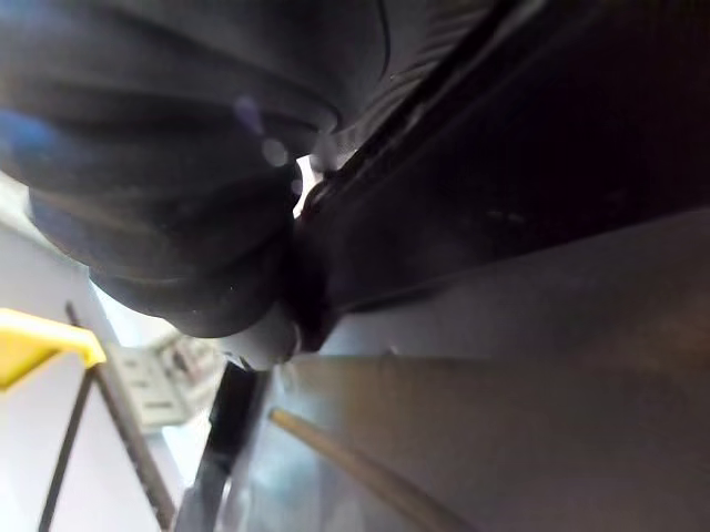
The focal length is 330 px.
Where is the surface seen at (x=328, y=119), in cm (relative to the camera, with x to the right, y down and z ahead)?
(-0.3, -2.9, 6.0)

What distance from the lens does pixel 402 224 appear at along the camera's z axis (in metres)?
0.067

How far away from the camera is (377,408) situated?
71 millimetres

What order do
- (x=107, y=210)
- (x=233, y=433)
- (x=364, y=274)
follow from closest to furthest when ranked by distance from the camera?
(x=107, y=210)
(x=364, y=274)
(x=233, y=433)

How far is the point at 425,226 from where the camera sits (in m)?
0.062

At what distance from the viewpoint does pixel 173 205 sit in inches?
2.02

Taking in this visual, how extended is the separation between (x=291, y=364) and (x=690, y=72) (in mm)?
97

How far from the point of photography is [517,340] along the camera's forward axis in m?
0.047

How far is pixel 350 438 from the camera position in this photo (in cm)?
7.6

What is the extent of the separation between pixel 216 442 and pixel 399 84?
0.470 ft

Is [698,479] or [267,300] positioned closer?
[698,479]

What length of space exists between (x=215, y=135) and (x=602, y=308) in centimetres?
5.5

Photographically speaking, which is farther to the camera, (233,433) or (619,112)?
(233,433)

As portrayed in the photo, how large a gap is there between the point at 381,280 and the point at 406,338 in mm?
13

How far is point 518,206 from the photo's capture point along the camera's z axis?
1.89 inches

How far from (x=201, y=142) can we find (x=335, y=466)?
72 mm

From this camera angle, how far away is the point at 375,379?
0.241 ft

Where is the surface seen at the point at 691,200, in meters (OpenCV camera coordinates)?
(0.030, -0.007, 0.028)

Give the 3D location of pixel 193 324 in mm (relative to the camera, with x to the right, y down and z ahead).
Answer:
(-31, 9, 67)

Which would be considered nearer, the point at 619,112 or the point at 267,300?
the point at 619,112

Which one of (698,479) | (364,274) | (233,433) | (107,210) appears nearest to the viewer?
(698,479)

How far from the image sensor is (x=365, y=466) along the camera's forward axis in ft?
0.230

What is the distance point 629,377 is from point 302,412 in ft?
0.264
